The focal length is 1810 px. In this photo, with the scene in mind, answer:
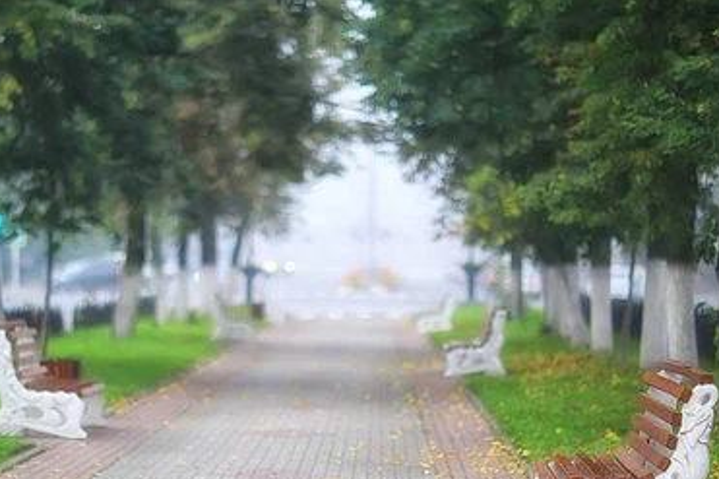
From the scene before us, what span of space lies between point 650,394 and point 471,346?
1667 cm

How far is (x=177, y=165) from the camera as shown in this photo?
92.9ft

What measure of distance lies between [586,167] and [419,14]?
411 centimetres

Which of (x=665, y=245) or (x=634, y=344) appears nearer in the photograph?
(x=665, y=245)

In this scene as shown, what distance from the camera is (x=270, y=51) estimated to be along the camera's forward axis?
33.2 m

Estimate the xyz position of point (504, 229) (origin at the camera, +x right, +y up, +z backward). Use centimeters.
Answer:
(236, 16, -2943)

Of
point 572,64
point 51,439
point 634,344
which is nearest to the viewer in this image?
point 51,439

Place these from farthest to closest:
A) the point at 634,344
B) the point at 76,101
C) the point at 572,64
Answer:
the point at 634,344, the point at 76,101, the point at 572,64

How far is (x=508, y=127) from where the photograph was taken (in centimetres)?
2589

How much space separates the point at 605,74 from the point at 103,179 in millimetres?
9812

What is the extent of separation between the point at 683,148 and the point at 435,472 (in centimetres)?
372

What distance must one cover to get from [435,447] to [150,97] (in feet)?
43.3

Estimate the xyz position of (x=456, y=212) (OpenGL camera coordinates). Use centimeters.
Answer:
(205, 57, -3833)

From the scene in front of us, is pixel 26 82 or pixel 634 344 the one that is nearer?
pixel 26 82

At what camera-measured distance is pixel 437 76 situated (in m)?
24.9

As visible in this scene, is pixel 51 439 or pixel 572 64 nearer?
pixel 51 439

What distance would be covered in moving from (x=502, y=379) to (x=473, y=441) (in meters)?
8.81

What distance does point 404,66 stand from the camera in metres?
24.8

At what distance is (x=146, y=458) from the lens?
1607cm

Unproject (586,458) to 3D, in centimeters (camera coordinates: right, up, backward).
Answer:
(149, -144, -1186)

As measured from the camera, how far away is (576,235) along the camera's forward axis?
27.6m

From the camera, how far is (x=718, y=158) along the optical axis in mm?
16033

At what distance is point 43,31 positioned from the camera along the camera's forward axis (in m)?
21.3
